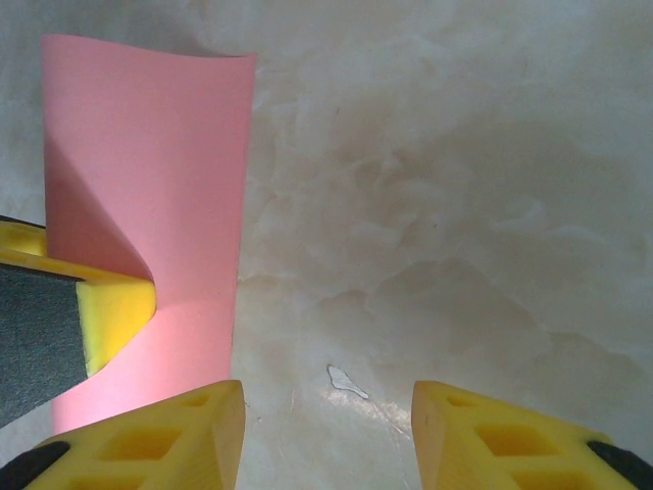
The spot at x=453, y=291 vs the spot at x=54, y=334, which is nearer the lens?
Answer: spot at x=453, y=291
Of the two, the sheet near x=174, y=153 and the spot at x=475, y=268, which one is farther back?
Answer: sheet near x=174, y=153
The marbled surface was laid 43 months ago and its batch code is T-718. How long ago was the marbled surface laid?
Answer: 43 months ago
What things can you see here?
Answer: Pink sheet, yellow and black piece, yellow gripper fingers, marbled surface
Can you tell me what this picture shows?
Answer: A pink sheet lies on a marbled beige-grey surface, with a yellow and black piece resting against it at the left and two yellow gripper fingers at the bottom.
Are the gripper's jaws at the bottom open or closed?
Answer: The gripper's jaws are open.
